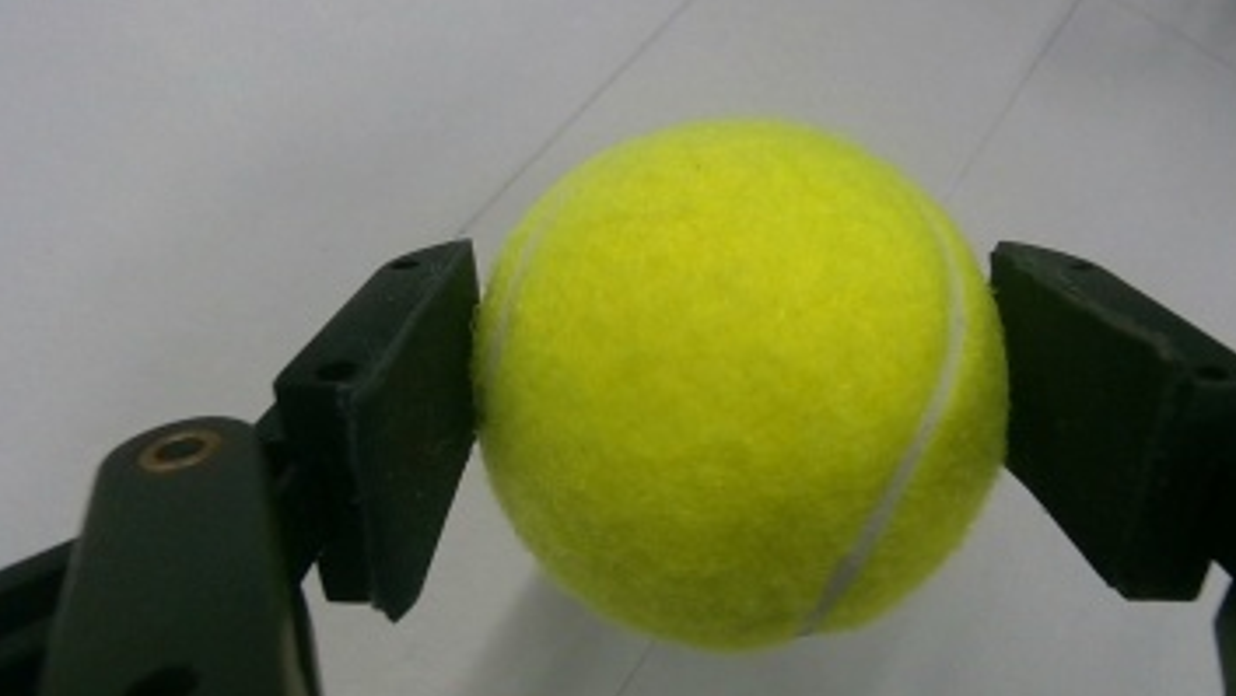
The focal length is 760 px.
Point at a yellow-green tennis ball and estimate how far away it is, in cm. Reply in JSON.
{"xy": [740, 368], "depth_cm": 8.3}
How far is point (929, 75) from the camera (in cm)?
22.3
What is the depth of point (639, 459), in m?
0.085
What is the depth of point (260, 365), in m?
0.166
